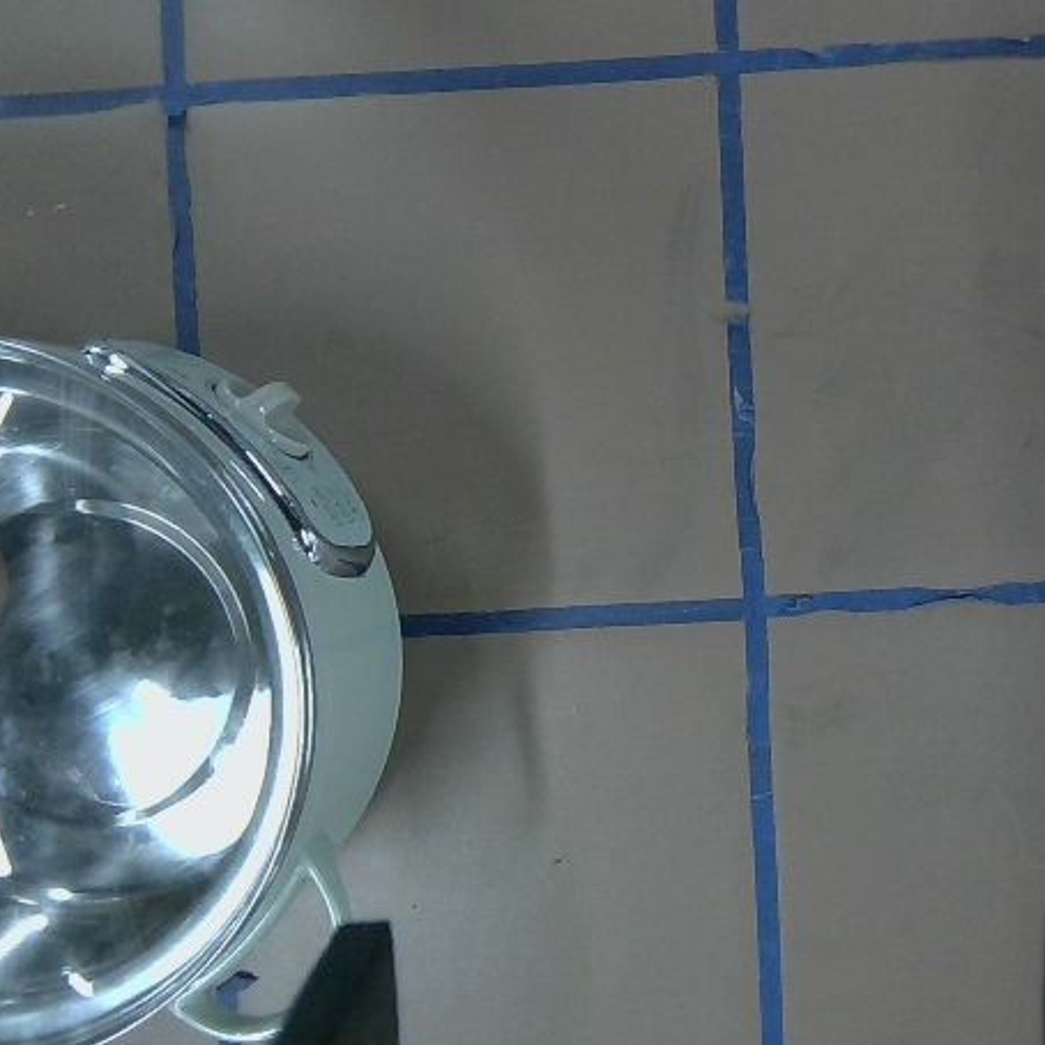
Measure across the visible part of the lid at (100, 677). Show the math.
Actual span ≈ 21.4 cm
Opposite edges: (100, 374), (100, 1039)
Span in pixels = 1039 - 374 = 665 px
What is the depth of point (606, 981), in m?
0.475
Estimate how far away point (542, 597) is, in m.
0.469
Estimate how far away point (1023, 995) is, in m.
0.473
